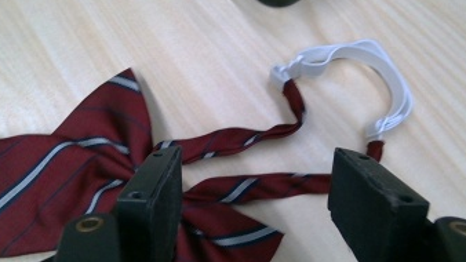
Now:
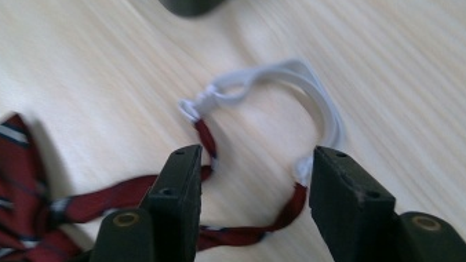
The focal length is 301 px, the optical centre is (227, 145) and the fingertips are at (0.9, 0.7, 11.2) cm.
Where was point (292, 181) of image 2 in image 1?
[365, 142]
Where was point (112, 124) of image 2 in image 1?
[207, 85]
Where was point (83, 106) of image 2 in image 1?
[183, 69]
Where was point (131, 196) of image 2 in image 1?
[225, 143]
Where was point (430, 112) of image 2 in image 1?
out of view
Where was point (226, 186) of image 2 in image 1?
[305, 143]
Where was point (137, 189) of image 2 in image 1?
[231, 138]
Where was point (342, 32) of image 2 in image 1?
[403, 24]
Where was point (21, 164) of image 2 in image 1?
[133, 110]
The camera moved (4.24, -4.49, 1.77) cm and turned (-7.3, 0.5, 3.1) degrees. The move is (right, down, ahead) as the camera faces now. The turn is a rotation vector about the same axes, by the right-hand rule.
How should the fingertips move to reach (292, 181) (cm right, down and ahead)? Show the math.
Match in image 1: (365, 142)
Lens distortion: small
Corrected for the turn = (365, 142) rotated by (7.3, -0.5, -3.1) degrees = (362, 96)
Shift in y = 96 - 181 = -85 px
Pixels from centre = 96 - 145 = -49 px
Depth = (focal length × move down - pixels from centre × move ahead) / shift = (301 × (-4.49) - (-49) × 1.77) / (-85) = (-1351.49 - (-86.73)) / (-85) = -1264.76 / (-85) = 14.9 cm
Right of the camera = (x - centre x) × depth / focal length = (292 - 227) × 14.9 / 301 = 3.2 cm
Down from the camera = (y - centre y) × depth / focal length = (181 - 145) × 14.9 / 301 = 1.8 cm
From the fingertips = (right, down, depth) - fingertips = (3.2, 1.8, 14.9) - (0.9, 0.7, 11.2) = (2.3, 1.1, 3.7) cm
If I closed now, would that point be between the fingertips? no
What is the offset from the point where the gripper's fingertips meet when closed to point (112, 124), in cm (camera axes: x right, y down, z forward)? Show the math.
Match in image 1: (207, 85)
Lens distortion: small
Corrected for the turn = (207, 85) rotated by (7.3, -0.5, -3.1) degrees = (199, 45)
Shift in x = 199 - 112 = 87 px
Pixels from centre = 199 - 227 = -28 px
Depth = (focal length × move right - pixels from centre × move ahead) / shift = (301 × 4.24 - (-28) × 1.77) / 87 = (1276.24 - (-49.56)) / 87 = 1325.8 / 87 = 15.2 cm
Right of the camera = (x - centre x) × depth / focal length = (112 - 227) × 15.2 / 301 = -5.8 cm
Down from the camera = (y - centre y) × depth / focal length = (124 - 145) × 15.2 / 301 = -1.1 cm
From the fingertips = (right, down, depth) - fingertips = (-5.8, -1.1, 15.2) - (0.9, 0.7, 11.2) = (-6.7, -1.8, 4.0) cm
If I closed now, would that point be between the fingertips? no
